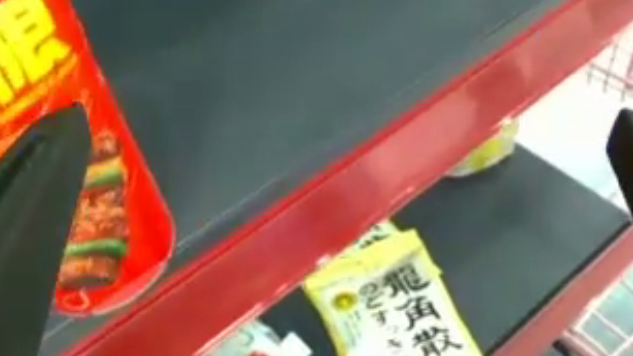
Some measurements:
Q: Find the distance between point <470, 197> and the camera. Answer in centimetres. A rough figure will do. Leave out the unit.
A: 80
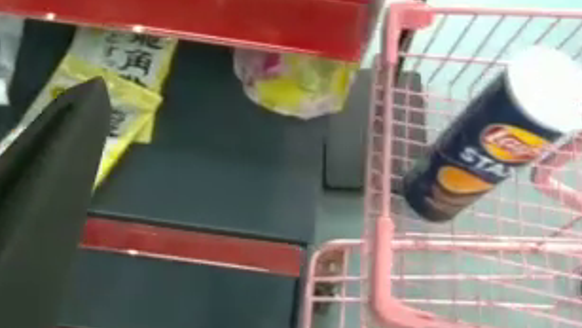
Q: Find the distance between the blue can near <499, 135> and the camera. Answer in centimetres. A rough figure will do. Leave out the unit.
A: 47
